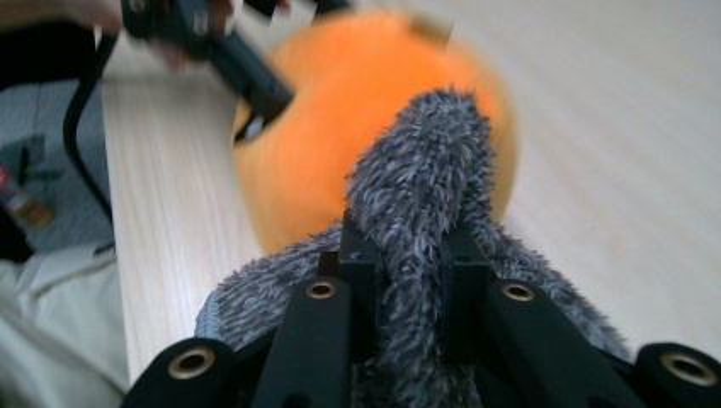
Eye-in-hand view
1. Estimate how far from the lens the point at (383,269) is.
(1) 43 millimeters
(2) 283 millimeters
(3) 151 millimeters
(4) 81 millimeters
4
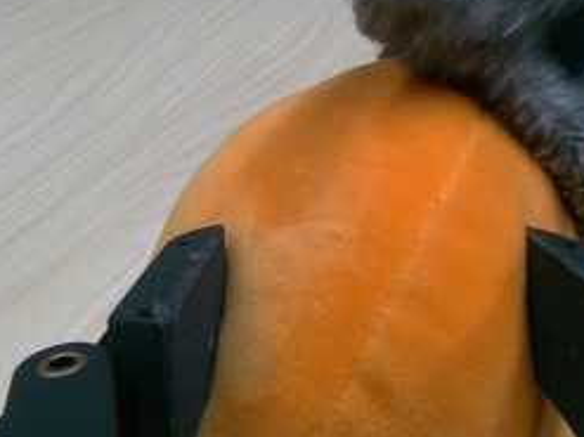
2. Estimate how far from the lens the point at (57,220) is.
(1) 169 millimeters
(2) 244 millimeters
2
